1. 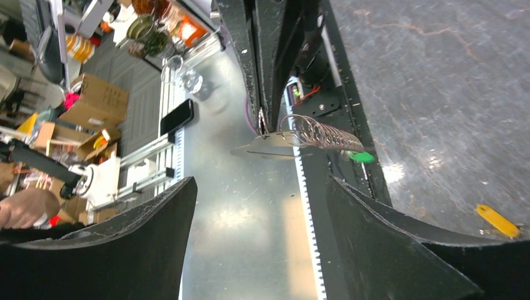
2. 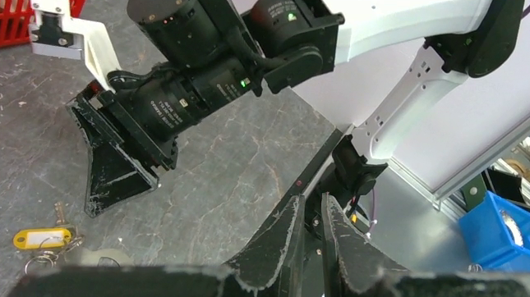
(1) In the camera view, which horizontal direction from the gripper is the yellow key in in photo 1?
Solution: right
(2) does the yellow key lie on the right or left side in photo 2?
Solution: left
